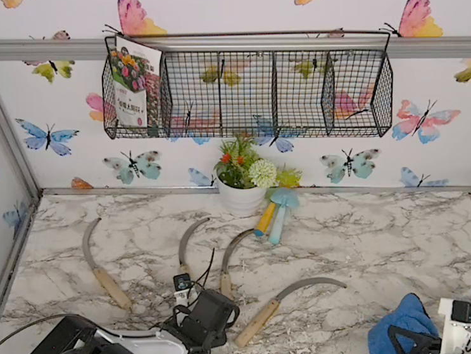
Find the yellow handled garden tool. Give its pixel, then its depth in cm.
(266, 217), 115.2 cm
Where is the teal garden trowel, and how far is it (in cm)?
(285, 196), 119.1 cm
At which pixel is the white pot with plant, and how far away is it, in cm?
(245, 179), 107.1 cm
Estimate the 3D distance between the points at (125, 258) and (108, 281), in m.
0.079
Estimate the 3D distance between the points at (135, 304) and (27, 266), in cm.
28.0
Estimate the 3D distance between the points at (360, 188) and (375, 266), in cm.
26.4
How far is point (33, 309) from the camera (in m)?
1.016
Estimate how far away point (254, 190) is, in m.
1.082
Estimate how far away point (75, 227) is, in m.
1.160
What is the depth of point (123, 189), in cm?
127.0
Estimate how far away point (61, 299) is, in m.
1.030
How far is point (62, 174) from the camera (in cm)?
124.0
